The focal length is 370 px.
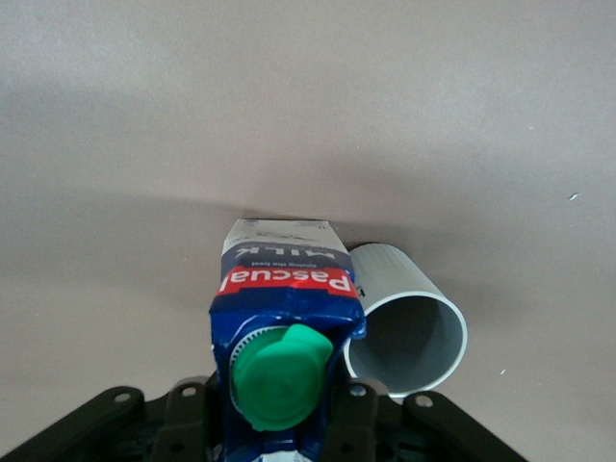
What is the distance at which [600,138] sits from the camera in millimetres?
302

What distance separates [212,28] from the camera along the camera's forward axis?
0.255 meters

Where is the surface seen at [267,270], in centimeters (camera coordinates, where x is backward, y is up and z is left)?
(-14.4, -1.4, 1.7)

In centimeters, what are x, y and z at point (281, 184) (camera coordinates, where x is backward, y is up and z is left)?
(-29.2, 4.0, 2.3)

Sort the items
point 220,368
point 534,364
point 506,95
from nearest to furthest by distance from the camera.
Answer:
point 220,368
point 506,95
point 534,364

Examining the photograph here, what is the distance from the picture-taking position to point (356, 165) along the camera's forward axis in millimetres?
292

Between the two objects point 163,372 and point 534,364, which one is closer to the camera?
point 163,372

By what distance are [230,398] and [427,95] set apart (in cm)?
25.3

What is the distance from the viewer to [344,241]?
12.23 inches

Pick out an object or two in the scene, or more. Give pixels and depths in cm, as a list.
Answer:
- green cap (279,377): 11.4 cm
- milk (284,318): 11.8 cm

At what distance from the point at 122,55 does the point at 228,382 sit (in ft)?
0.797

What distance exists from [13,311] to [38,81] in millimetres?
186

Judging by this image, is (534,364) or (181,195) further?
(534,364)

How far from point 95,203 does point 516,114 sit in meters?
0.334

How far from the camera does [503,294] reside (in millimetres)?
340

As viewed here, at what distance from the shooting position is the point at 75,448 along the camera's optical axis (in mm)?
91

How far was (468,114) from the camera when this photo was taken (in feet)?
0.942

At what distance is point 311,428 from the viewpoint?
121 mm
